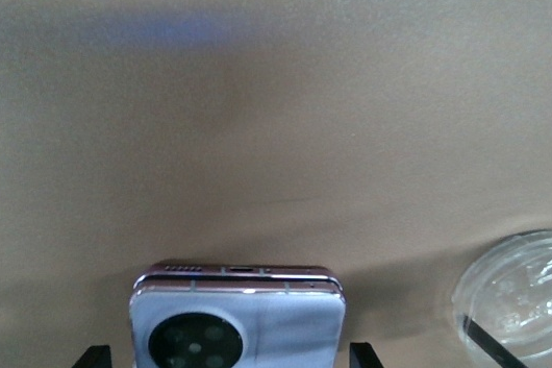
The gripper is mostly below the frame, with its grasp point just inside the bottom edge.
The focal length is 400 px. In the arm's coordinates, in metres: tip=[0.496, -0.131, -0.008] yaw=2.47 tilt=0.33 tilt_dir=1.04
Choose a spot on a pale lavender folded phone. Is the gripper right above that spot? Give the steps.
Pale lavender folded phone: at (236, 364)
Where the gripper would land: (231, 350)
Offset right in the image: about 0.002 m
Offset up in the image: about 0.004 m
Image right, in the arm's axes = (cos(yaw), sin(yaw)) = (cos(2.47), sin(2.47)) = (-0.783, 0.622)
Image up, in the arm's axes = (-sin(yaw), cos(yaw)) = (-0.622, -0.783)
Move = offset right * image right + offset up * image up = 0.002 * (-0.783, 0.622) + 0.004 * (-0.622, -0.783) = (-0.004, -0.002) m
Goal = tip + move = (0.496, -0.131) + (-0.004, -0.002) = (0.492, -0.133) m
Length of the move = sqrt((-0.004)^2 + (-0.002)^2) = 0.004 m
Lined up (within 0.02 m)? 0.004 < 0.02, so yes
